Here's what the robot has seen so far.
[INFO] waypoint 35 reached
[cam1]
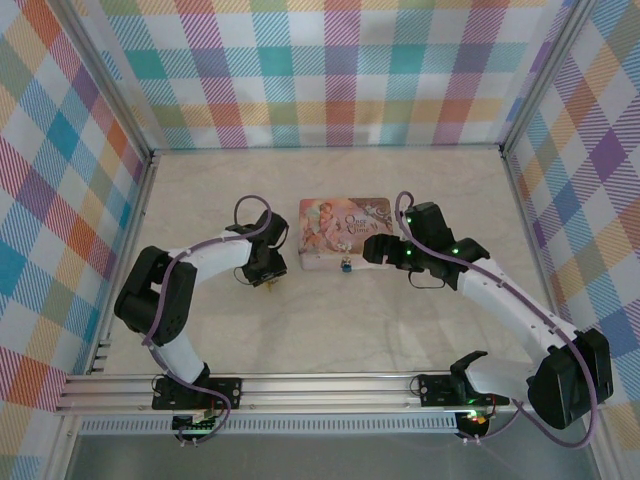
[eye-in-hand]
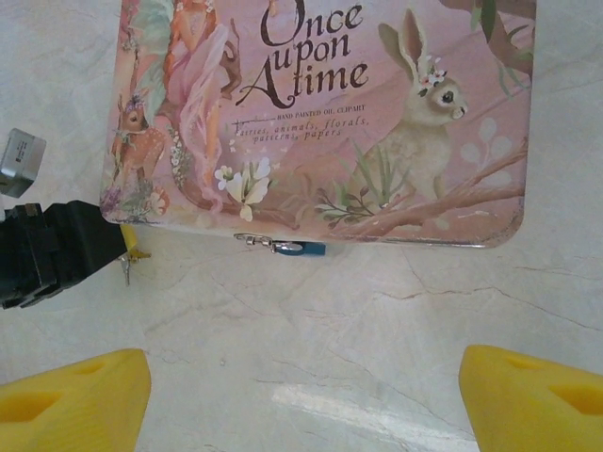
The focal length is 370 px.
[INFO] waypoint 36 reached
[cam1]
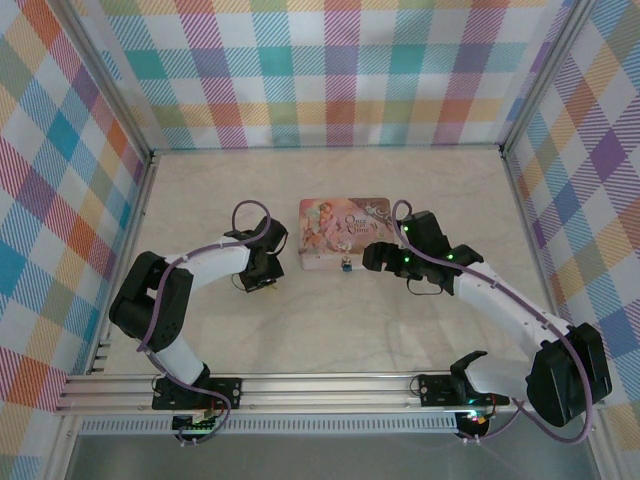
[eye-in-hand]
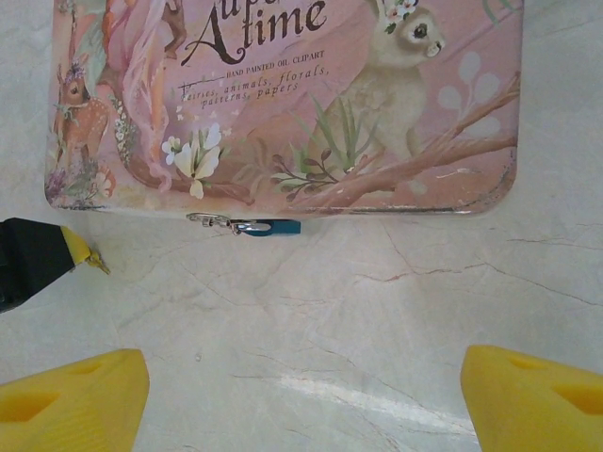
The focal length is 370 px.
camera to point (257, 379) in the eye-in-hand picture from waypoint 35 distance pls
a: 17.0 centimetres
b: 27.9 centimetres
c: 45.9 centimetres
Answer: b
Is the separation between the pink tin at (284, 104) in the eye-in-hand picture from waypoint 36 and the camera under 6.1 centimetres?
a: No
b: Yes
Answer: a
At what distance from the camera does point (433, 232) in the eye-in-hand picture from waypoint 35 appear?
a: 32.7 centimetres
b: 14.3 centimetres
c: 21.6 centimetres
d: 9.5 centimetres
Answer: b
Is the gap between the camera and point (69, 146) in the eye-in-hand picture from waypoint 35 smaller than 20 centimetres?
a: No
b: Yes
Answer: a
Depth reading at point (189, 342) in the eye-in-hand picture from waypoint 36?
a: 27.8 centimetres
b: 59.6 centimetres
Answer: a
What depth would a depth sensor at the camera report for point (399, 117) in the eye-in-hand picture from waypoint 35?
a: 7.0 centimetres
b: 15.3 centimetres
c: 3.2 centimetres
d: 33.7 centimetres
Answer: b
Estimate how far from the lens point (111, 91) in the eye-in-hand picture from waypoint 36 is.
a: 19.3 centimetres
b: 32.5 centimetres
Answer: a
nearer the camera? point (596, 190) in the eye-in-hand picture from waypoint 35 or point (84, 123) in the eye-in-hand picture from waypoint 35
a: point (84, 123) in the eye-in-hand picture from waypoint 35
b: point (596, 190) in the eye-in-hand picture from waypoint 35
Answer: b
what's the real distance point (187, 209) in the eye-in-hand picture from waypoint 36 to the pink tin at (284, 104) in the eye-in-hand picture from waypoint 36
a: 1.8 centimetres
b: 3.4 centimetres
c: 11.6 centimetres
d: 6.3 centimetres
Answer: d
